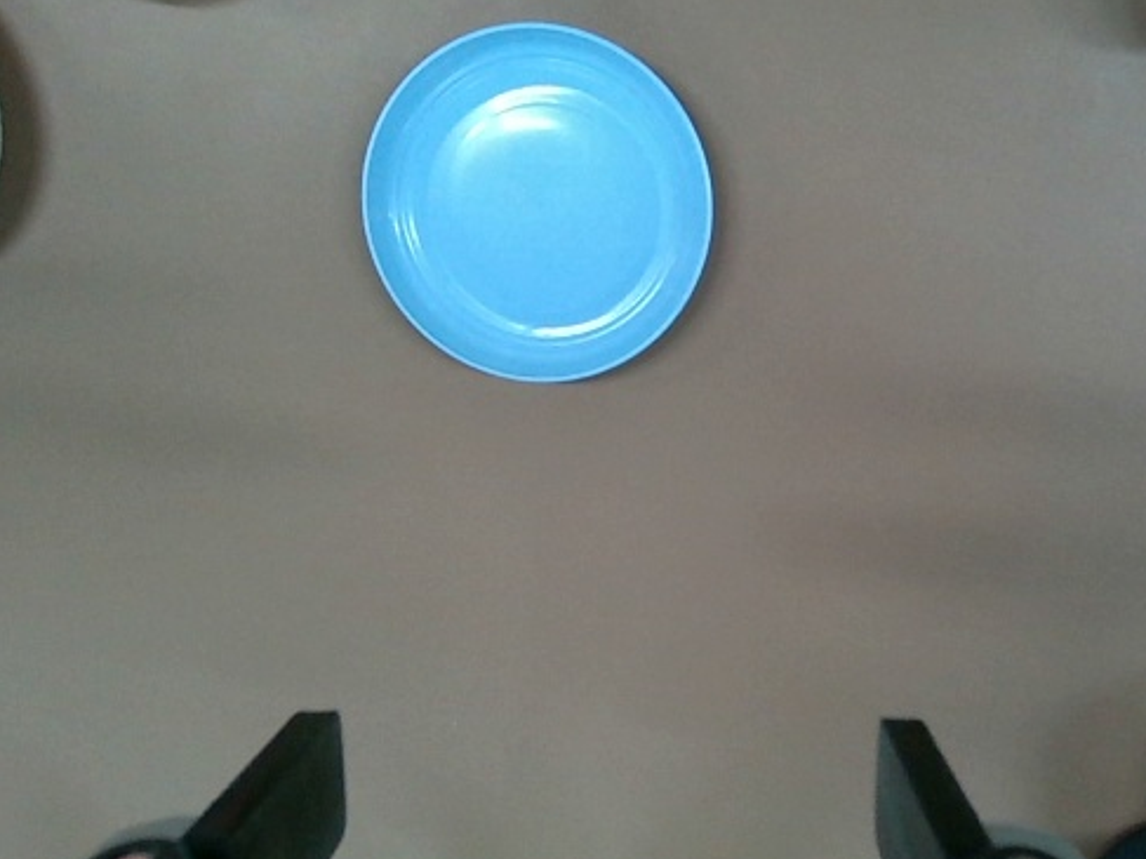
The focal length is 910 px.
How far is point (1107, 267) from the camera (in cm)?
53.0
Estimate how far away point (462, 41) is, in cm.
49.3
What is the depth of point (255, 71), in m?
0.520
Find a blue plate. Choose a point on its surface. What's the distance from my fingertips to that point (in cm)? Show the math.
Where the fingertips would meet: at (619, 740), depth ≈ 16.4 cm
Blue plate: at (537, 198), depth ≈ 52.8 cm
Ahead = object depth − fingertip depth = 52.8 − 16.4 = 36.4 cm
Right of the fingertips ≈ -7.1 cm
Down from the fingertips ≈ -18.1 cm
Straight-line distance = √(ahead² + right² + down²) = √(36.4² + (-7.1)² + (-18.1)²) = 41.3 cm
